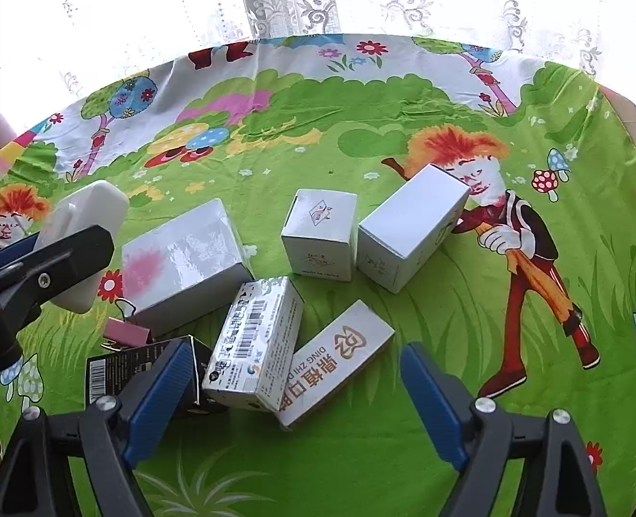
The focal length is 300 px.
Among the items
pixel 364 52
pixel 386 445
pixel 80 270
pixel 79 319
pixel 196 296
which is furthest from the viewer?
pixel 364 52

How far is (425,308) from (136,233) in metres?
0.254

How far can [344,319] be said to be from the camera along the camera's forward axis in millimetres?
164

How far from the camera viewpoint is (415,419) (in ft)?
0.469

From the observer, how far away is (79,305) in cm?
9.6

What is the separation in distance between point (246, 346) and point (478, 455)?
11.4cm

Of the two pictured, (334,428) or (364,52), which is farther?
(364,52)

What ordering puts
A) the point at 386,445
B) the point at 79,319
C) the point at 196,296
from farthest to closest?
the point at 79,319, the point at 196,296, the point at 386,445

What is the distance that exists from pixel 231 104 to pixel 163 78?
6.50 inches

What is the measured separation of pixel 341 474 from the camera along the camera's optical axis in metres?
0.130

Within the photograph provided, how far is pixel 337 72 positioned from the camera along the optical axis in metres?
0.336

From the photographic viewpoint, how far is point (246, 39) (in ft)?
1.293

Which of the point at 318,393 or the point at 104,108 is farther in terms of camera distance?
the point at 104,108

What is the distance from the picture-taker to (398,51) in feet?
1.109

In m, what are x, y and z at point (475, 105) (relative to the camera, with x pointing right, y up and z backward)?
(0.195, 0.184, -0.289)

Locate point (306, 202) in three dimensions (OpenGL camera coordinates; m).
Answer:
(-0.007, 0.035, -0.182)

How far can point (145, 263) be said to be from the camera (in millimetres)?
177

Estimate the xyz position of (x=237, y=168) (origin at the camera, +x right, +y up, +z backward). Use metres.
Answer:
(-0.077, 0.088, -0.273)

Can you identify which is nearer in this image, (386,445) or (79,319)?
(386,445)

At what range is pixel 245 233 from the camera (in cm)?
22.6

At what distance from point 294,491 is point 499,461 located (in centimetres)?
12.4

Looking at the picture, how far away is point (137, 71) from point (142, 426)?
24.30 inches

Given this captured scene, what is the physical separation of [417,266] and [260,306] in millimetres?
101
